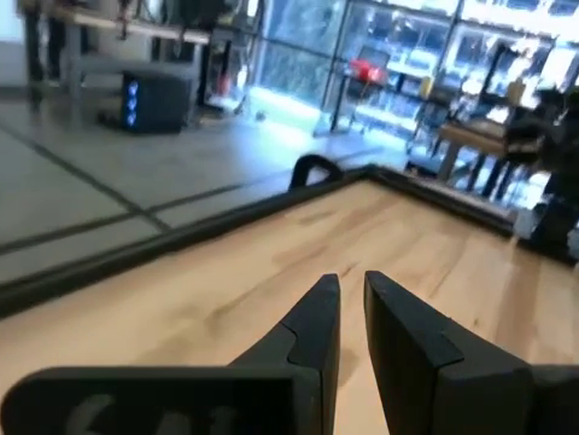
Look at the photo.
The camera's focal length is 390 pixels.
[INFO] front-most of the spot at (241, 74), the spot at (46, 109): spot at (46, 109)
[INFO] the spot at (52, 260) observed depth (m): 1.7
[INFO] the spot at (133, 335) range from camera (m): 0.3
